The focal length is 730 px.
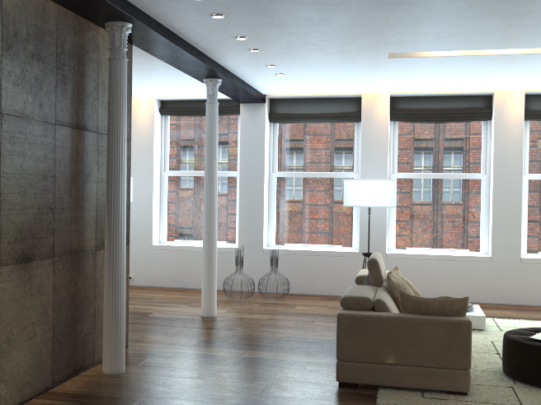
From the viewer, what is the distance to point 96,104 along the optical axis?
241 inches

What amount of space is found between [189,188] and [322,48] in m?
4.82

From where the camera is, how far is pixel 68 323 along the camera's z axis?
18.7ft

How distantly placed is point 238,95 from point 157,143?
2.01 metres

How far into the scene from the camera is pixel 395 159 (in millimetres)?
11145

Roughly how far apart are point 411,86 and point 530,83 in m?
1.50

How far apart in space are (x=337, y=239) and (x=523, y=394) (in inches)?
227

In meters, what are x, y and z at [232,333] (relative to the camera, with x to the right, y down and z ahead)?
(-0.40, 1.41, 7.82)

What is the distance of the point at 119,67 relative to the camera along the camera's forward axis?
234 inches

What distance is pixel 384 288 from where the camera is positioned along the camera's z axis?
21.5ft

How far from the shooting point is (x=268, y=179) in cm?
1145

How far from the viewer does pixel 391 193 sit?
9.73m

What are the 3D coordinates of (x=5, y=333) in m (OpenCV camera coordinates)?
(-1.77, 0.88, 4.77)

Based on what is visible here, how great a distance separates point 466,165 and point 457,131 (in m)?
0.53

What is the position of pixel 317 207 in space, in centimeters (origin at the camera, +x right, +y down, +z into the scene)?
(72, 7, 1134)

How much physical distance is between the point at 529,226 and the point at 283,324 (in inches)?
172

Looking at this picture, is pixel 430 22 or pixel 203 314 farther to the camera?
pixel 203 314

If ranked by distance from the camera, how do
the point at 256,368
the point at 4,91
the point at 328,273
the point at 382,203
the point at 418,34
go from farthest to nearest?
the point at 328,273 > the point at 382,203 > the point at 418,34 > the point at 256,368 > the point at 4,91

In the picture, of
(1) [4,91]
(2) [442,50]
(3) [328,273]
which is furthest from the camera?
(3) [328,273]

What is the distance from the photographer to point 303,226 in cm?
1138

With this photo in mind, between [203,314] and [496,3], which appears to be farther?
[203,314]

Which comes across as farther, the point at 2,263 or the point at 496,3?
the point at 496,3

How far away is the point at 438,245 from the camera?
36.1 ft
